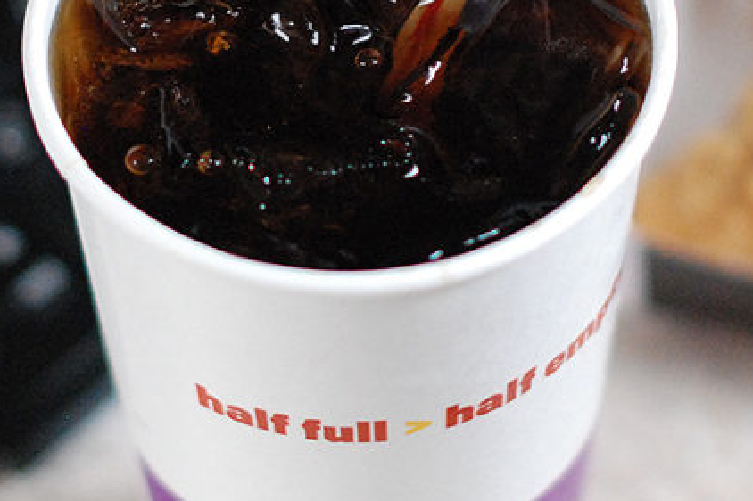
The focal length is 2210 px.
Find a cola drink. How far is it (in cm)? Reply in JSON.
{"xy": [309, 40], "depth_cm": 30.7}
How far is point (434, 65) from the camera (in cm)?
31.4
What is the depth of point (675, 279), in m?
0.411
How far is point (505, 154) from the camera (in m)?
0.300
